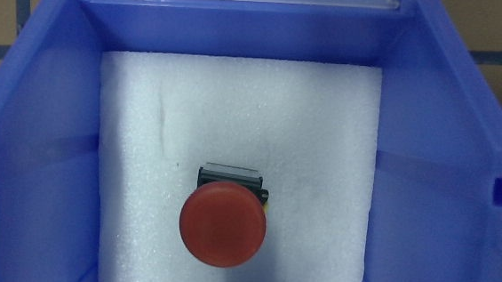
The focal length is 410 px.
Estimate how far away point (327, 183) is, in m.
0.253
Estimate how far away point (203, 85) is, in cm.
25.0
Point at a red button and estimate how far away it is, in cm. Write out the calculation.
Position in the image: (222, 216)
Edges: (179, 224), (265, 224)
Span in the image = 265 - 179 = 86 px
True span: about 3.7 cm
Depth = focal length * true span / span in the image = 410 * 3.7 / 86 = 17.6 cm
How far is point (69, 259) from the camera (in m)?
0.223
